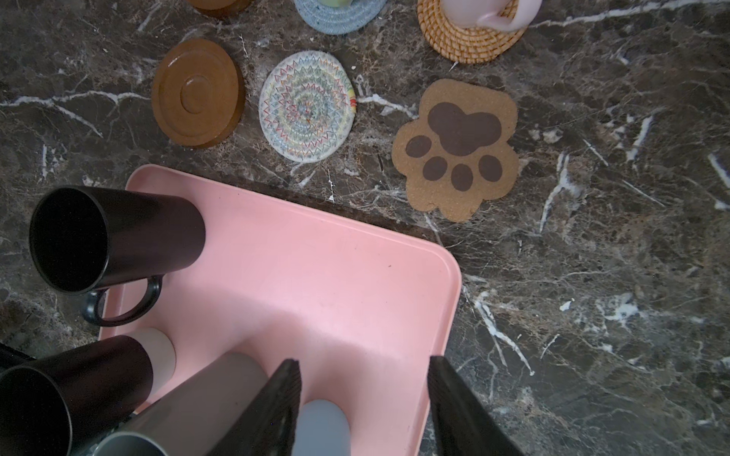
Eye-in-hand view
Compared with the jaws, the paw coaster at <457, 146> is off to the right.
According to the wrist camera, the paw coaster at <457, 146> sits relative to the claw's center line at 4.3 cm up.
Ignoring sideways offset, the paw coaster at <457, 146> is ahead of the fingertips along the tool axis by 18.8 cm.
